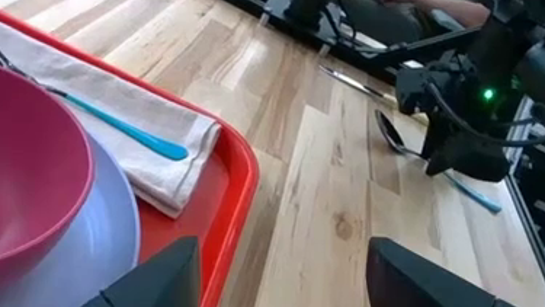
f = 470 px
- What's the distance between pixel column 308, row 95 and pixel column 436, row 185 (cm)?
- ~19.5 cm
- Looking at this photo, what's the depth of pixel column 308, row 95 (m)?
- ~0.622 m
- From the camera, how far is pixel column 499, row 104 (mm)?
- ~493 mm
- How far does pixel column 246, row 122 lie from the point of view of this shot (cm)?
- ~50.9 cm
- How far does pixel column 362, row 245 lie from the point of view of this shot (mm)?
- ~435 mm
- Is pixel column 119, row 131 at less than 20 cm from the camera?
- no
